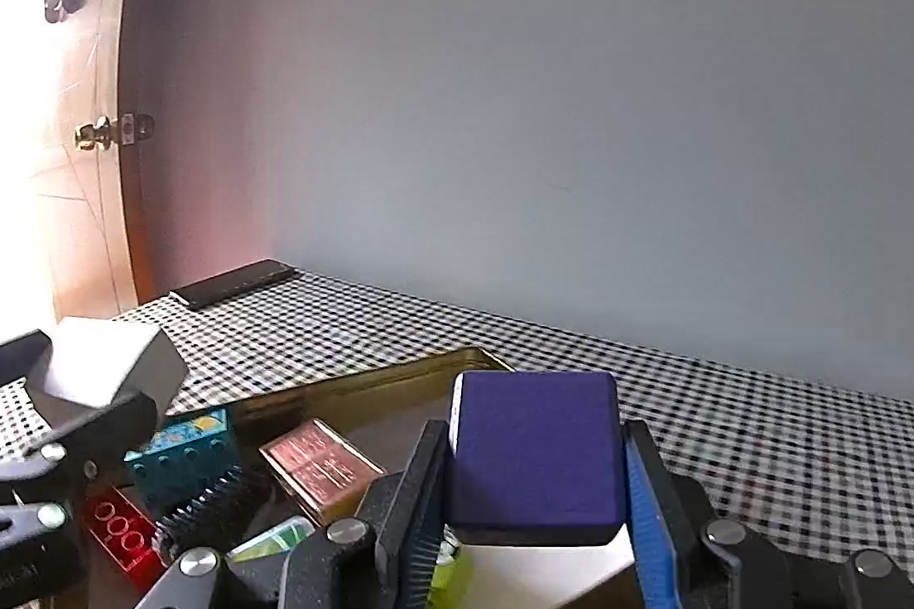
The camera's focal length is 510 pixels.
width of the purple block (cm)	3.6
